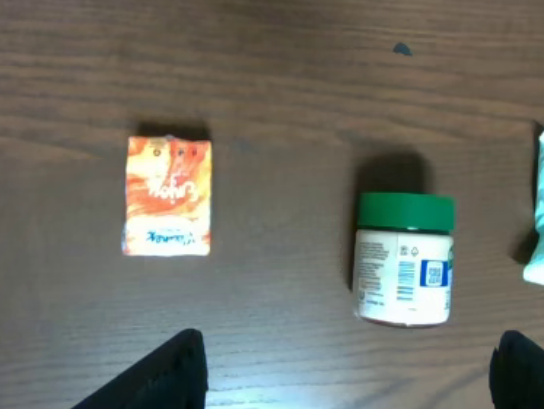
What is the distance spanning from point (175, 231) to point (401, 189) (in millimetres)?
168

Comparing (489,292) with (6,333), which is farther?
(489,292)

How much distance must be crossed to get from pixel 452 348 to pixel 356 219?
128mm

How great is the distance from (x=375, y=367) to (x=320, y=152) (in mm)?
166

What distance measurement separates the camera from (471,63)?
14.37 inches

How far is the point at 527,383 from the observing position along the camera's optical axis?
72 mm

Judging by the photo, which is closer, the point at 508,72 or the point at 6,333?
the point at 6,333

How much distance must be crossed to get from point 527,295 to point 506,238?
51 mm

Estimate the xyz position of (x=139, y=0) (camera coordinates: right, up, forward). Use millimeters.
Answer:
(-91, 141, 340)

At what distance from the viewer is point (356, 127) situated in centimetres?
35.4

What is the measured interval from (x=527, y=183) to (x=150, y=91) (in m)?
0.302

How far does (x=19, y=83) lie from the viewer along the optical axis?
0.332 m

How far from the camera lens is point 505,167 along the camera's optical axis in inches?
14.39

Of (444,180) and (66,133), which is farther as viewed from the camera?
(444,180)

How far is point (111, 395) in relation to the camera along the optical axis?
0.074 meters

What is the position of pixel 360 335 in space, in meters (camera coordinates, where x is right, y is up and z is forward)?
(0.067, -0.097, 0.351)

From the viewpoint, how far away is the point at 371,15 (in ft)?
1.171

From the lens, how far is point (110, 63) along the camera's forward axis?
0.338 m

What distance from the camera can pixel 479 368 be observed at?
0.360 m

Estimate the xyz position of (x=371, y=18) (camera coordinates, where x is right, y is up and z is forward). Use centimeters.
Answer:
(7.7, 14.5, 35.7)

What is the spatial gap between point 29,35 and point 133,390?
0.323 metres
